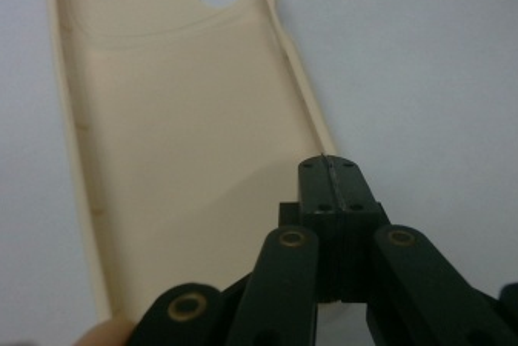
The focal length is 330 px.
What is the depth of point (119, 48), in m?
0.134
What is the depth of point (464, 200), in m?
0.120
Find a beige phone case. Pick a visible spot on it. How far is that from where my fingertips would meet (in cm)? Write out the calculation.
Where the fingertips would meet: pixel (326, 183), depth ≈ 11.4 cm
Beige phone case: pixel (197, 125), depth ≈ 10.8 cm
Forward = object depth - fingertip depth = 10.8 - 11.4 = -0.6 cm
Right of the fingertips ≈ -4.2 cm
Down from the fingertips ≈ -1.9 cm
Distance = √(forward² + right² + down²) = √((-0.6)² + (-4.2)² + (-1.9)²) = 4.6 cm
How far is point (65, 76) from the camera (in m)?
0.128
